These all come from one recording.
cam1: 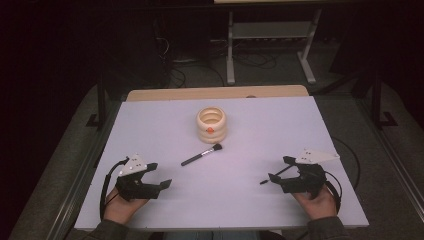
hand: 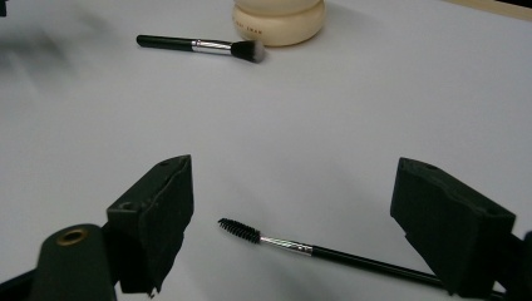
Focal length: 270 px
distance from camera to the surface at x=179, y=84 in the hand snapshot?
~260 millimetres

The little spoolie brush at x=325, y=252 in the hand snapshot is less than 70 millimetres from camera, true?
No

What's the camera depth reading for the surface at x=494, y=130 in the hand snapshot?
~196 millimetres

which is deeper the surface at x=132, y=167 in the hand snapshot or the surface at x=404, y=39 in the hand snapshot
The surface at x=404, y=39 in the hand snapshot

